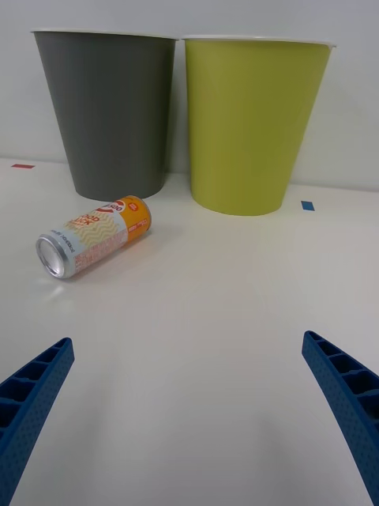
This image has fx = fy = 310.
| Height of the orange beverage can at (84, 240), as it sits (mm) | 53 |
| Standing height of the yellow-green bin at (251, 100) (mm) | 226 |
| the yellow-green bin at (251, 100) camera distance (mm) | 389 |
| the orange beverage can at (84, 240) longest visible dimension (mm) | 140 |
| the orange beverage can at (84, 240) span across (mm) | 52 |
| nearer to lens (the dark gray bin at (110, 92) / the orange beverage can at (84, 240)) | orange beverage can |
